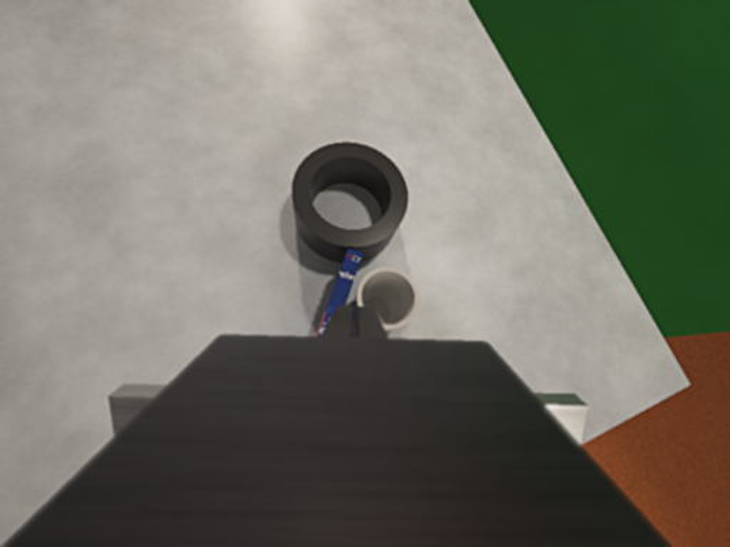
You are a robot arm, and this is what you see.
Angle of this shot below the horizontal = 72 degrees
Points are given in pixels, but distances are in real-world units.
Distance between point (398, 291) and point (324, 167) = 13.8 cm
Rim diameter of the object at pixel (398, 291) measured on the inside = 4.5 cm
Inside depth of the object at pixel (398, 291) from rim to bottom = 6.0 cm
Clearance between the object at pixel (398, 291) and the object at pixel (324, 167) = 2.7 cm
